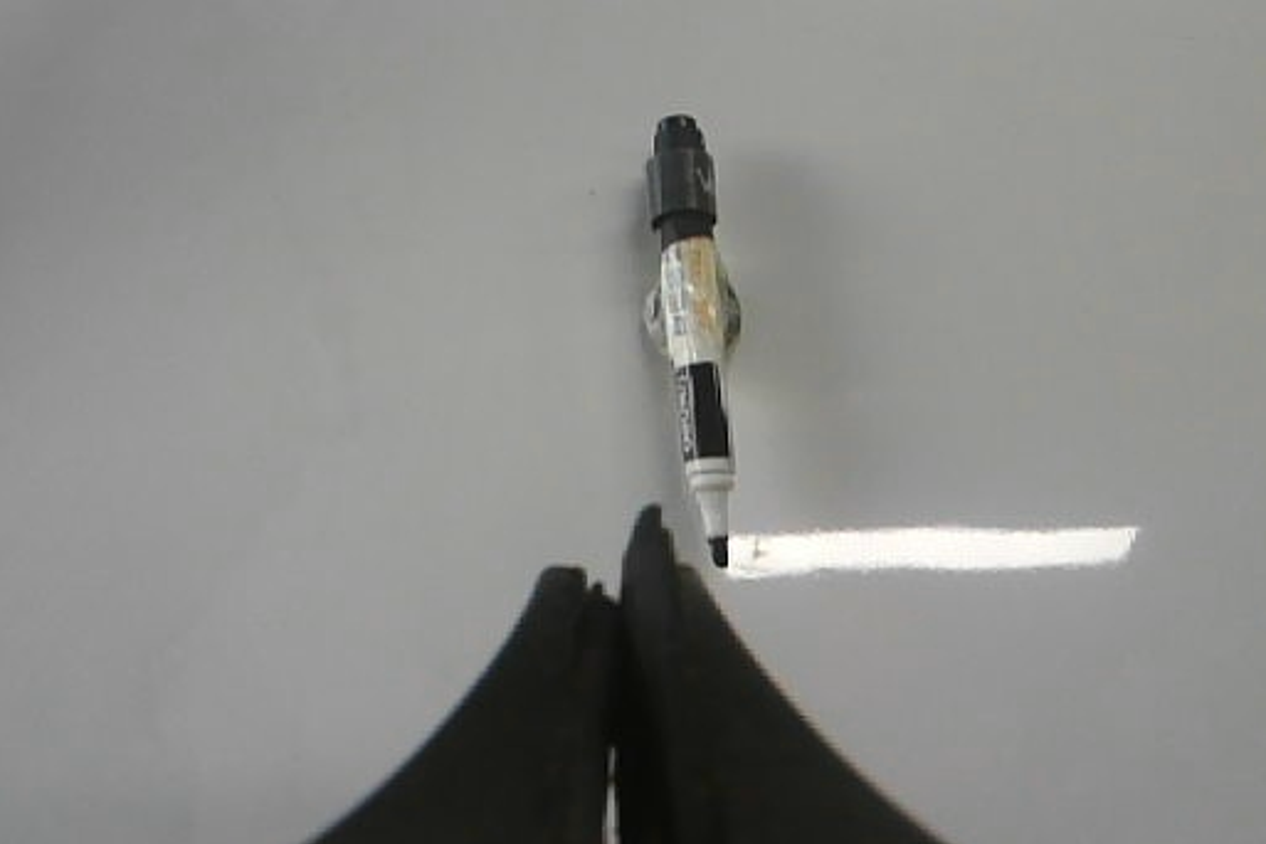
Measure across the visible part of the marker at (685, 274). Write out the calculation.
Real size: about 11.9 cm
Edge pixels: (658, 122), (727, 511)
Apparent size = sqrt((727 - 658)^2 + (511 - 122)^2) = 395 px
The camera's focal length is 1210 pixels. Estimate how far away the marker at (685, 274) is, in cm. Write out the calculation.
Distance = focal length * real size / apparent size = 1210 * 11.9 / 395 = 36.5 cm
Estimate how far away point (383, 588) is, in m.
0.358
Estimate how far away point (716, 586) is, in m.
0.357
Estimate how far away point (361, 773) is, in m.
0.346
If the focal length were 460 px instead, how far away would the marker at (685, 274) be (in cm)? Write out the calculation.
Distance = focal length * real size / apparent size = 460 * 11.9 / 395 = 13.9 cm
